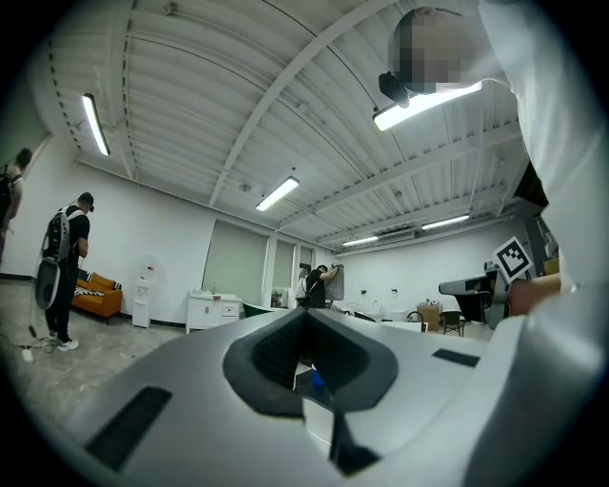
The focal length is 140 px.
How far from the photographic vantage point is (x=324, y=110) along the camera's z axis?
1214mm

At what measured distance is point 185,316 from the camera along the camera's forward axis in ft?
7.24

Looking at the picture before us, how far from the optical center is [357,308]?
3.90 metres

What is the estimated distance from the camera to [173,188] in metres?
2.24

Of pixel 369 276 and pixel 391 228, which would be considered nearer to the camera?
pixel 391 228

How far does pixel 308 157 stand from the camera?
73.27 inches

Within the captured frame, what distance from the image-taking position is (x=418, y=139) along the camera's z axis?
4.339 feet

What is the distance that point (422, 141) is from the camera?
132.4cm

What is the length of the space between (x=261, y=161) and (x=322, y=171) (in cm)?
94.1

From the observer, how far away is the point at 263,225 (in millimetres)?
3850

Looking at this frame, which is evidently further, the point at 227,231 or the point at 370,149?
the point at 227,231

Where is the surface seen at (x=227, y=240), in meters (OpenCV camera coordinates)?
(-1.839, -0.023, 3.227)

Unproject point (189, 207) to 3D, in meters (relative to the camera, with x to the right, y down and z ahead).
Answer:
(-2.519, -0.736, 2.637)

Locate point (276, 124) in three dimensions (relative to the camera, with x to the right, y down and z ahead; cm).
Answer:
(-32.2, -136.6, 138.4)

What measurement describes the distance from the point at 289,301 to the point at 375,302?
100.43 inches

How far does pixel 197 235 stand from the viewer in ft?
8.88

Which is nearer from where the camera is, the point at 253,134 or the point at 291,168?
the point at 253,134

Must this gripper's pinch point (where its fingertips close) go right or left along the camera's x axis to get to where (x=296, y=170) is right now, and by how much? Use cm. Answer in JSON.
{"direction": "left", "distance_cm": 12.9}

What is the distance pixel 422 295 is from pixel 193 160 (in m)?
5.90

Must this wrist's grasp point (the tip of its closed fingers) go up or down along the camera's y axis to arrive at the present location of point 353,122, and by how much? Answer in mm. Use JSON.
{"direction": "up", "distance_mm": 1406}

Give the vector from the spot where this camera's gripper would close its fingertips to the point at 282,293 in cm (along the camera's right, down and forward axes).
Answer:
(-64.8, 147.4, 390.0)

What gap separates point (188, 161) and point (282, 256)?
325.2cm

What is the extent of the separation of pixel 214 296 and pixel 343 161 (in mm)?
3132

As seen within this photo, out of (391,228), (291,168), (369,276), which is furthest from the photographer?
(369,276)

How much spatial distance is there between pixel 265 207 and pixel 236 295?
85.82 inches

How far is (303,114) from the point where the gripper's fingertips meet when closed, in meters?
1.85

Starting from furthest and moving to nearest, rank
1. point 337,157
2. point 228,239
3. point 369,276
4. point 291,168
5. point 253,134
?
point 369,276 > point 228,239 > point 291,168 > point 337,157 > point 253,134
